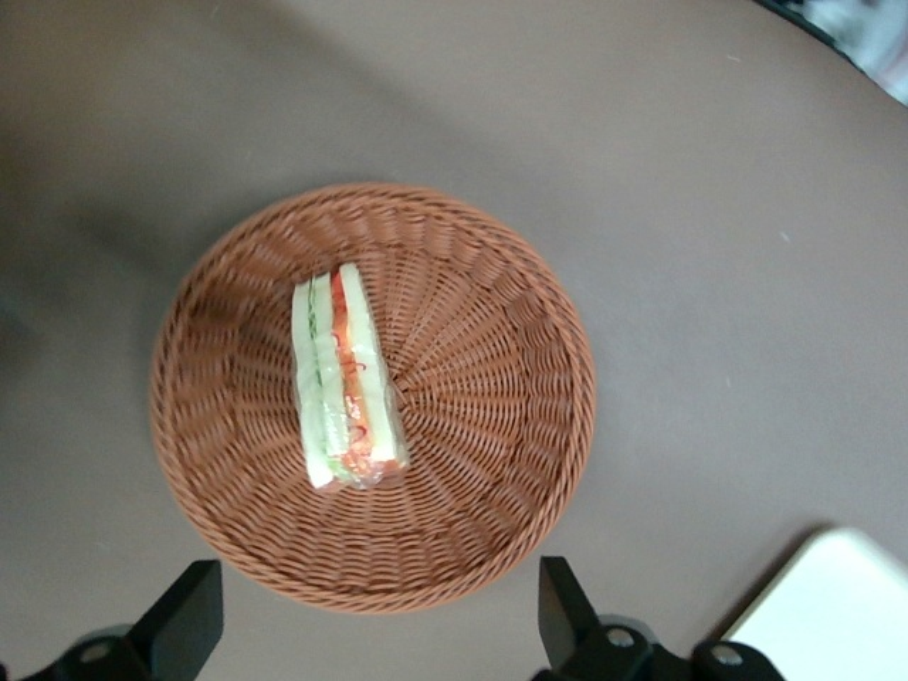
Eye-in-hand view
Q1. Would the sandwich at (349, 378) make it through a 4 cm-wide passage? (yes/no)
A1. no

